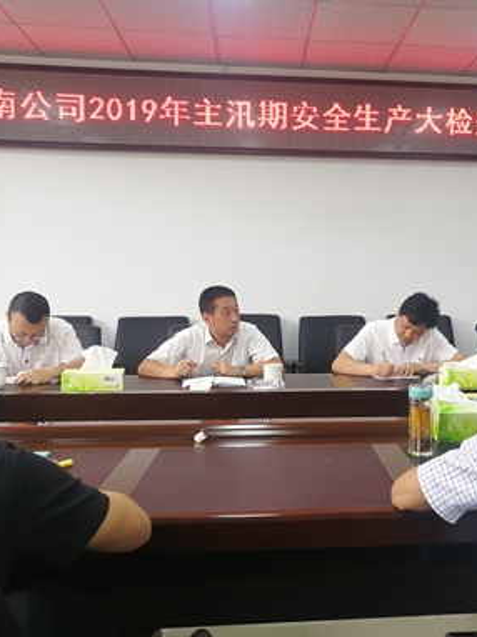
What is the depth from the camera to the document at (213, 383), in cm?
270.7
